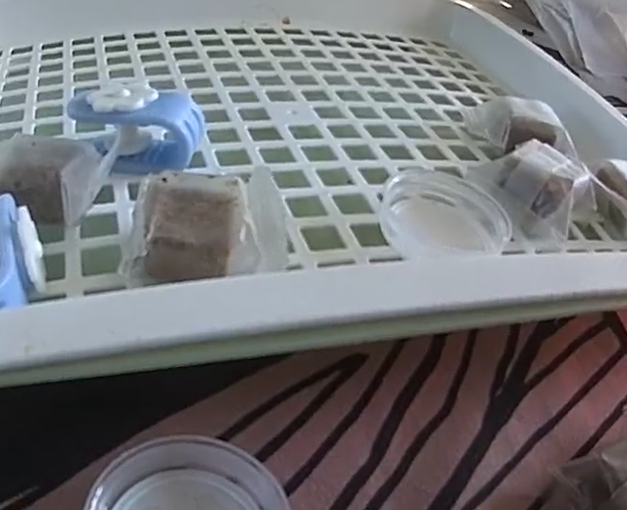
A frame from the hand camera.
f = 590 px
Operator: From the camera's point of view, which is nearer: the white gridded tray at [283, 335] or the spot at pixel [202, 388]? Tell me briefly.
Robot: That would be the white gridded tray at [283, 335].
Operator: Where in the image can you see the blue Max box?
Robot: I can't see the blue Max box here.
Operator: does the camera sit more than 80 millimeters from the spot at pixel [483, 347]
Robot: yes
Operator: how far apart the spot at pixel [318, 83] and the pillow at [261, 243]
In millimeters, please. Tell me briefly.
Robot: I can't see the pillow here.
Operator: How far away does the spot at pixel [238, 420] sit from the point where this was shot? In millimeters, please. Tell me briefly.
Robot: Depth: 133 millimeters.
